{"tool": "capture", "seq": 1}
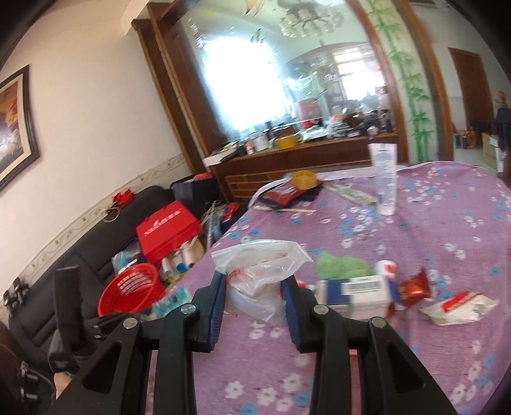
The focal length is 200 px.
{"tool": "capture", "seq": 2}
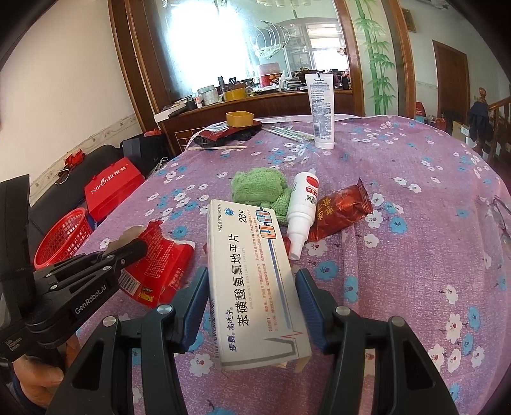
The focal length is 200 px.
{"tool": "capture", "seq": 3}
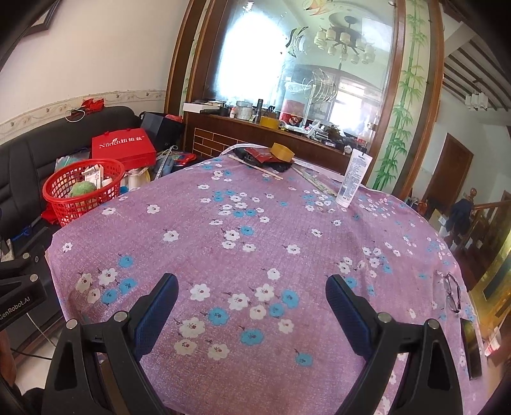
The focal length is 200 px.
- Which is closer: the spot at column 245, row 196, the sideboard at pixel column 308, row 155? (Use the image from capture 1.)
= sideboard at pixel column 308, row 155
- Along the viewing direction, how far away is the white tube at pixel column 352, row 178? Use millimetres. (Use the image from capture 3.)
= 464
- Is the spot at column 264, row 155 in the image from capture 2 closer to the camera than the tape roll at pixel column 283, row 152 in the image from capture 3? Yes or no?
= yes
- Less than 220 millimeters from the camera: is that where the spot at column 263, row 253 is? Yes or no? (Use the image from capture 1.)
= yes
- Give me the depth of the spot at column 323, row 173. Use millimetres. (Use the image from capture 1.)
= 642
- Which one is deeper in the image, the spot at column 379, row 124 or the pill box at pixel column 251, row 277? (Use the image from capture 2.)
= spot at column 379, row 124
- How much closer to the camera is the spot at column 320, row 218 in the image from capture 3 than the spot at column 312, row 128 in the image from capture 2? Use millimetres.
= 61
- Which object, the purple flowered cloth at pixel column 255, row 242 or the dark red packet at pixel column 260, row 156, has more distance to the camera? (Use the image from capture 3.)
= dark red packet
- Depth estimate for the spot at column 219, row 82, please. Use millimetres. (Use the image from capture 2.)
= 888
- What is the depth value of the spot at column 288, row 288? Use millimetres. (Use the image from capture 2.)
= 111
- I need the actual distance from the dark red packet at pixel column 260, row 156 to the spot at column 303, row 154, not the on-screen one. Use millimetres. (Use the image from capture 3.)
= 464
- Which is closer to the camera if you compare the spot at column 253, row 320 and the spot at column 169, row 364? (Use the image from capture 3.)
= spot at column 169, row 364
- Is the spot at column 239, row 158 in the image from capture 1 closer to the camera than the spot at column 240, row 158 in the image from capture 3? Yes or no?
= no
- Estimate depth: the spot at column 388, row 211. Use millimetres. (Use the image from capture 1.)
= 358
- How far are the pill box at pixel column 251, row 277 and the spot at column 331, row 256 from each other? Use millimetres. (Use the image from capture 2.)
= 101
